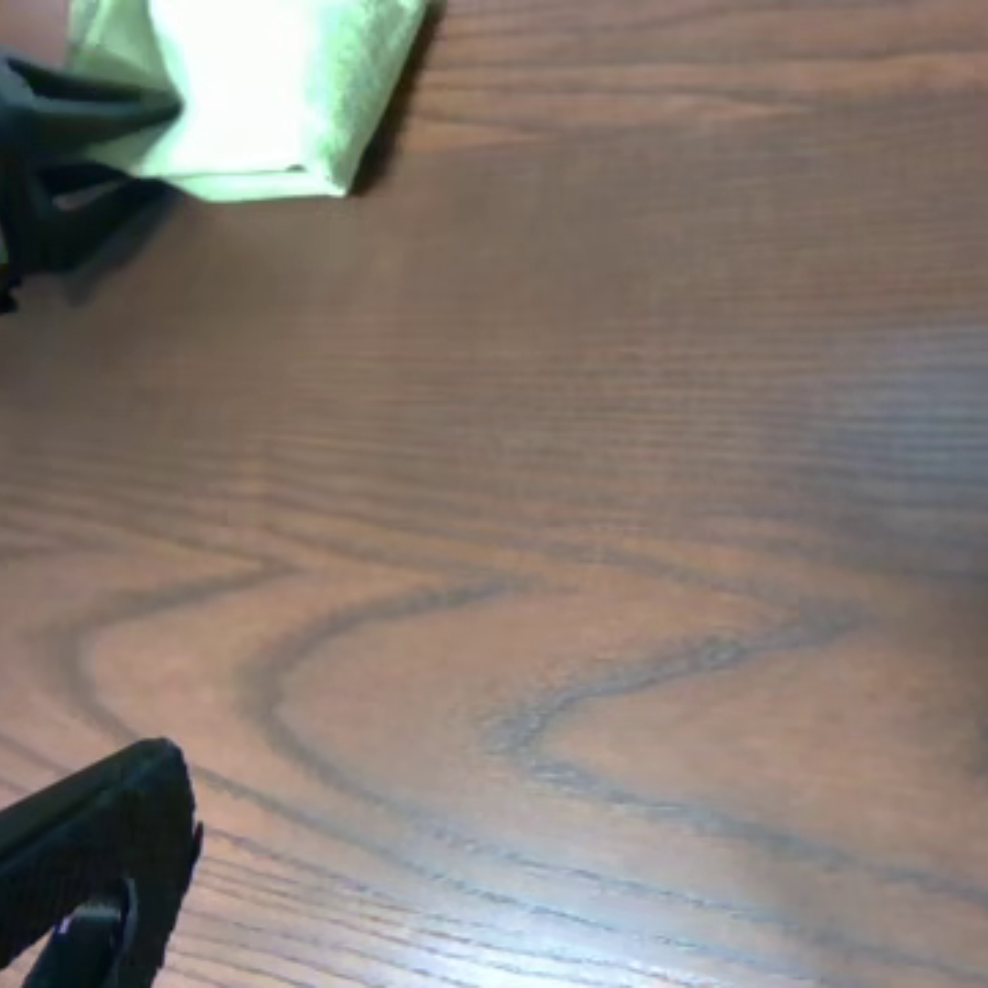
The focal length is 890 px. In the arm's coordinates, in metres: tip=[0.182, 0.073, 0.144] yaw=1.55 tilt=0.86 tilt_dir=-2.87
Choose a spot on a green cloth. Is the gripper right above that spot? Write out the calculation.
Green cloth: at (278, 67)
Spot straight below the gripper: (809, 839)
Offset right in the picture: about -0.180 m
Offset up in the picture: about 0.284 m
Picture right, in the arm's axes = (cos(yaw), sin(yaw)) = (cos(1.55), sin(1.55)) = (0.021, 1.000)
Picture up, in the arm's axes = (-sin(yaw), cos(yaw)) = (-1.000, 0.021)
Move = offset right * picture right + offset up * picture up = -0.180 * (0.021, 1.000) + 0.284 * (-1.000, 0.021) = (-0.288, -0.174) m
Target = tip + move = (0.182, 0.073) + (-0.288, -0.174) = (-0.106, -0.101) m
Distance to move = sqrt((-0.288)^2 + (-0.174)^2) = 0.336 m
Lined up (within 0.02 m)? 0.336 >= 0.02, so no
